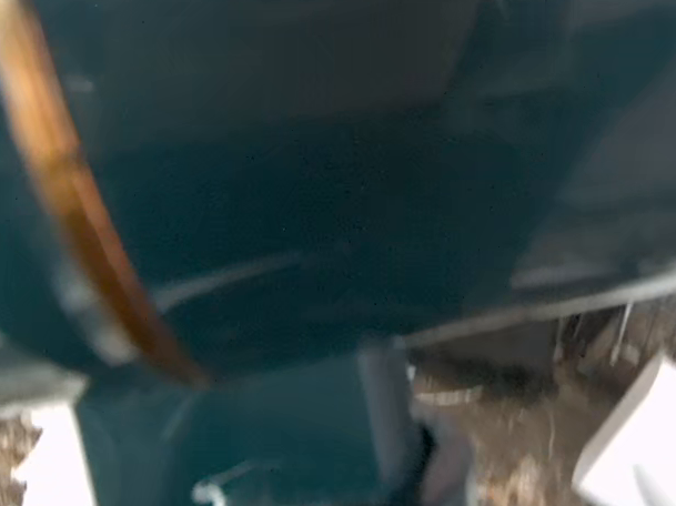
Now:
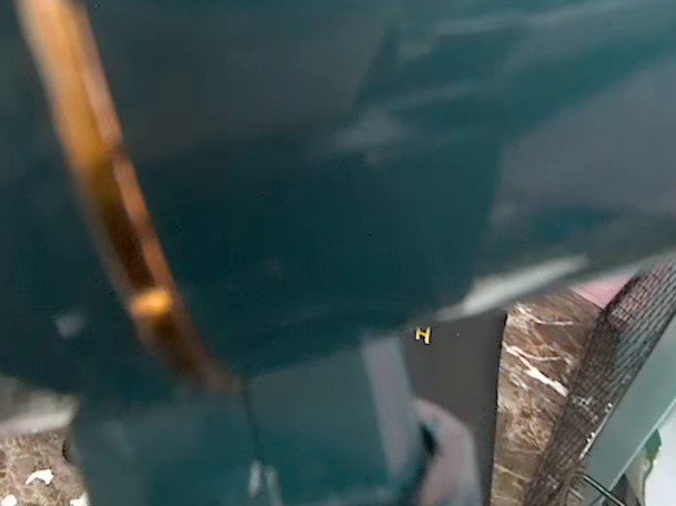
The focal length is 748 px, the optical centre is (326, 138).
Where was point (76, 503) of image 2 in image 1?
hidden
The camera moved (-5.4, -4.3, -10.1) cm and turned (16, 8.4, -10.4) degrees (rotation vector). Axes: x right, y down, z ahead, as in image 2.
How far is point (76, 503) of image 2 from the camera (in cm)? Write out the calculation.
In image 1: hidden, so can't triangulate
Depth by eye ≈ 38.6 cm
